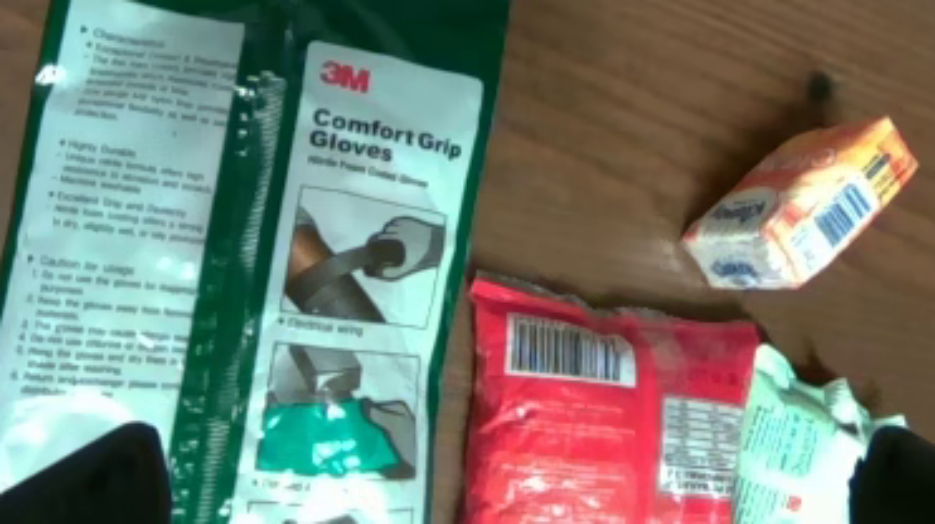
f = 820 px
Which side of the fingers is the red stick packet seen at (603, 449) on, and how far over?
right by 3.2 cm
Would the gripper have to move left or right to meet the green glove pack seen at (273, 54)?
left
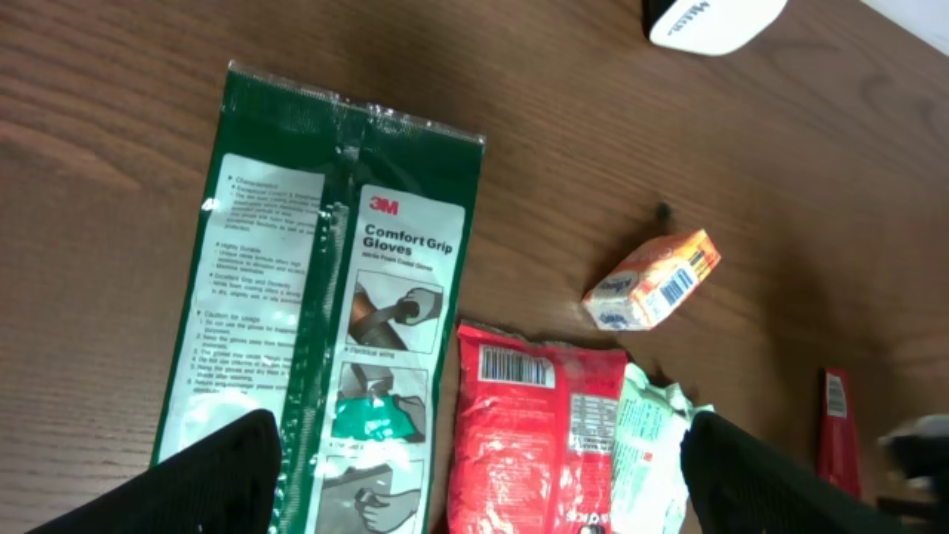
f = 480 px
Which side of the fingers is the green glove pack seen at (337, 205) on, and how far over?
left by 7.3 cm
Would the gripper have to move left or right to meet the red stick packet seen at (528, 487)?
right
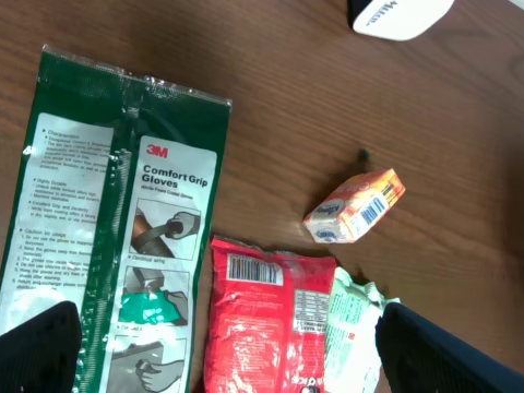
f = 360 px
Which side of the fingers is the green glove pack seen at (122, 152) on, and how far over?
left by 7.3 cm
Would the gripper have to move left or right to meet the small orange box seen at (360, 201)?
right
